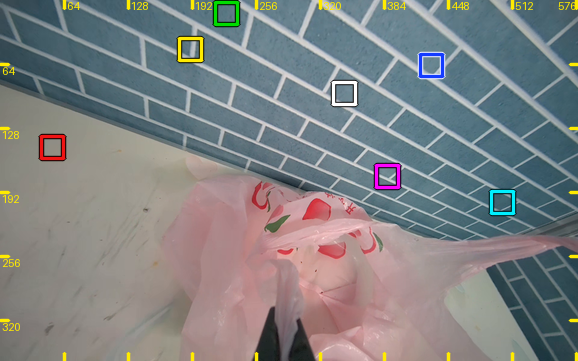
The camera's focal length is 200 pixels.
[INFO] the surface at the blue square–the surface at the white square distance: 11.5 cm
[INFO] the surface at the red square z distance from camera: 27.2 cm
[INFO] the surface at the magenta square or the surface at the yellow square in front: the surface at the yellow square
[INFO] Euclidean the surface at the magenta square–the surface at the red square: 55.4 cm
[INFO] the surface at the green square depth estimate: 24.4 cm
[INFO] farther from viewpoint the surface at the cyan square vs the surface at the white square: the surface at the cyan square
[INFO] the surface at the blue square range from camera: 27.5 cm
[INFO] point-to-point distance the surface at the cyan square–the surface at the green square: 66.1 cm
